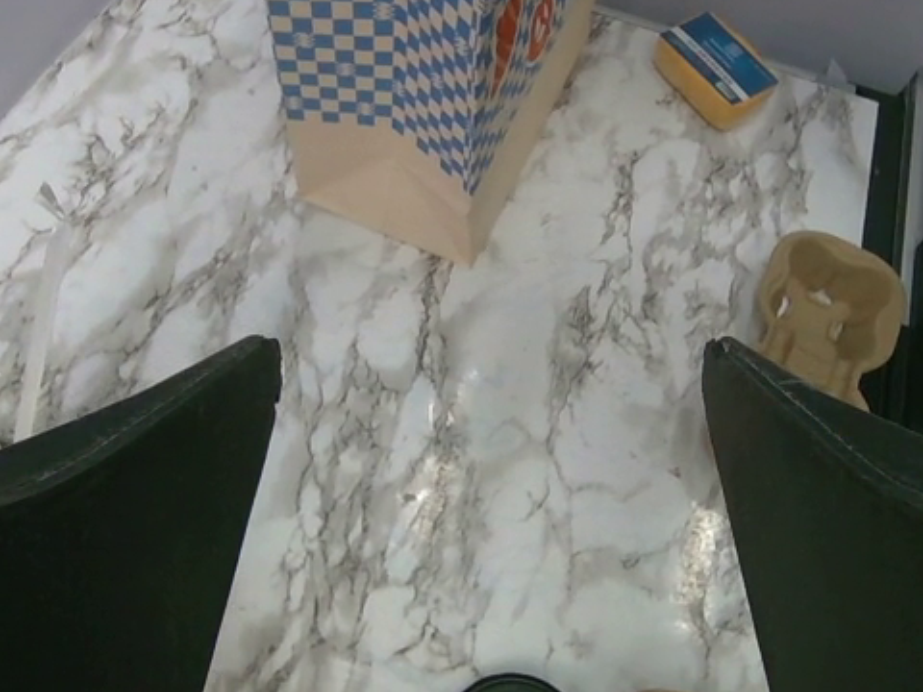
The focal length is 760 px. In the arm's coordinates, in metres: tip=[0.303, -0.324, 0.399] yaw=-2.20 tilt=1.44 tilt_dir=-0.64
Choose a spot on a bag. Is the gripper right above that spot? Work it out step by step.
Bag: pixel (427, 6)
Spot straight below the gripper: (465, 615)
Gap right in the picture ≈ -0.034 m
Gap up in the picture ≈ 0.270 m
Picture right, in the arm's axes = (cos(yaw), sin(yaw)) = (cos(-2.20), sin(-2.20)) = (-0.589, -0.808)
Picture up, in the arm's axes = (-sin(yaw), cos(yaw)) = (0.808, -0.589)
Move = gap right × picture right + gap up × picture up = -0.034 × (-0.589, -0.808) + 0.270 × (0.808, -0.589) = (0.238, -0.132) m
Target = tip + move = (0.303, -0.324) + (0.238, -0.132) = (0.541, -0.456) m
Length of the move = √(0.238² + (-0.132)²) = 0.272 m
Lined up (within 0.02 m)? 0.272 ≥ 0.02, so no
